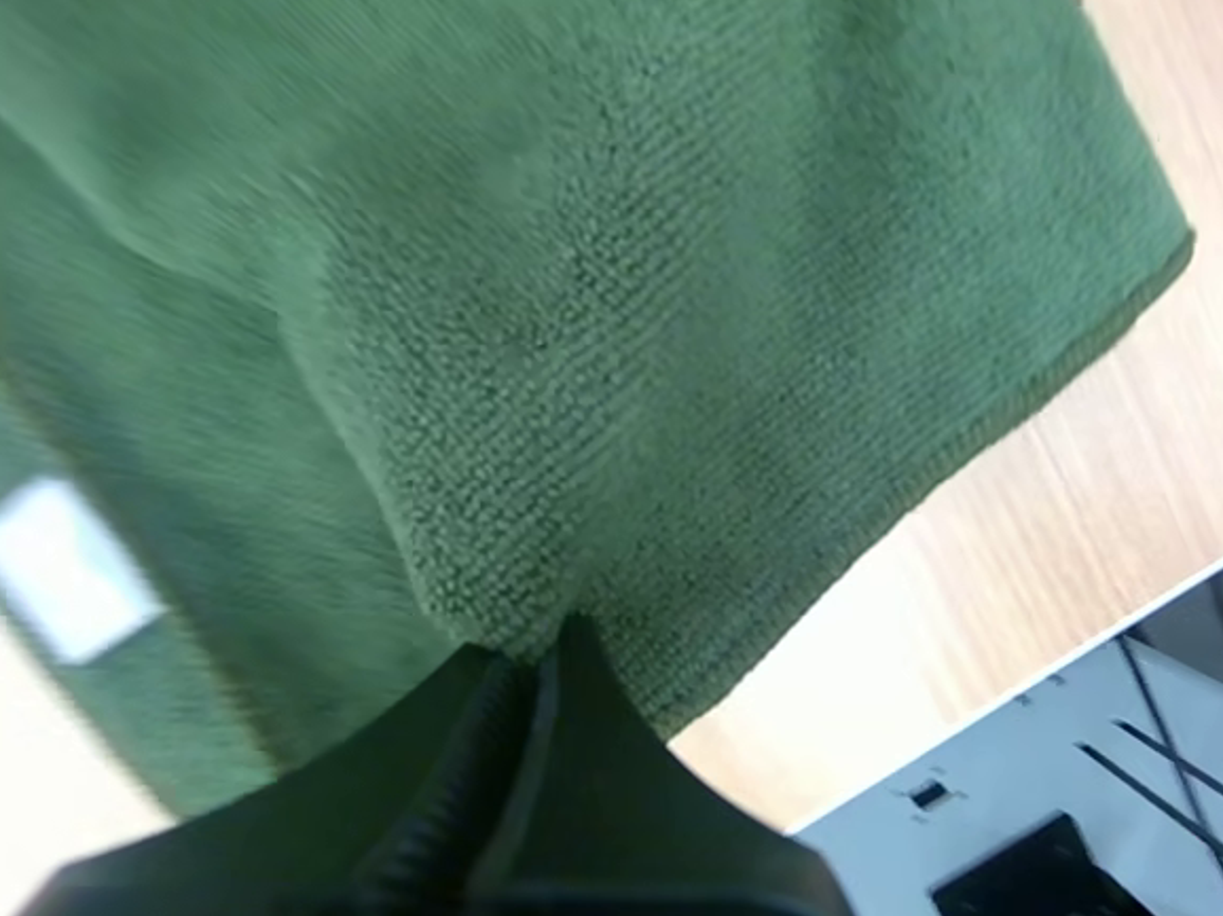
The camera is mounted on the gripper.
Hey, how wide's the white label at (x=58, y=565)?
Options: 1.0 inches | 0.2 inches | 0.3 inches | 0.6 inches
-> 1.0 inches
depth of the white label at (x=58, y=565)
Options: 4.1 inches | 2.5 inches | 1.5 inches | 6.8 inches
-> 6.8 inches
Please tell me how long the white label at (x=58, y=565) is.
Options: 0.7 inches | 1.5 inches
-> 1.5 inches
